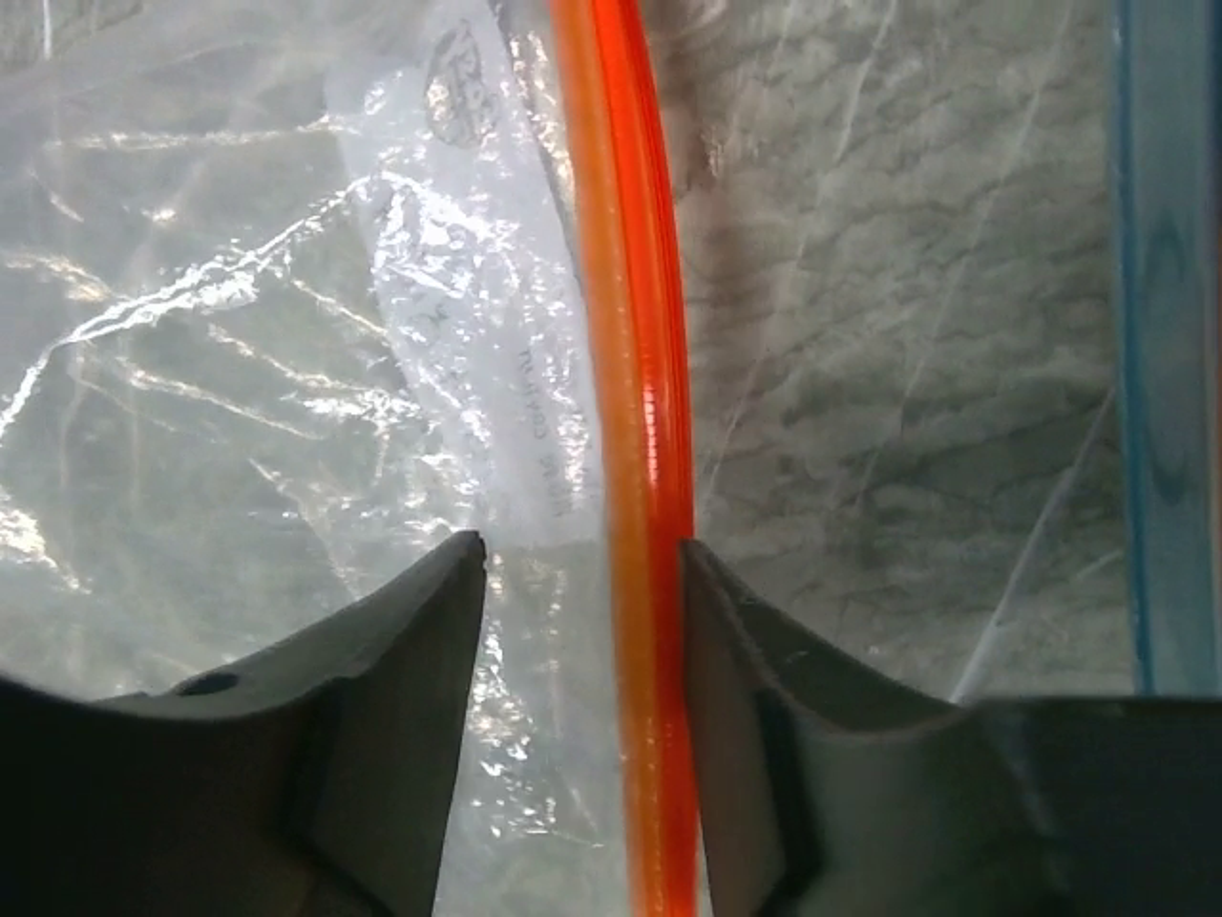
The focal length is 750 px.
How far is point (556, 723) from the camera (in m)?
0.230
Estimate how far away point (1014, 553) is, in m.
0.179
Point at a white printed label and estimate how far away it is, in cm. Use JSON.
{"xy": [478, 287], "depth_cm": 19.4}
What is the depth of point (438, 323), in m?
0.200
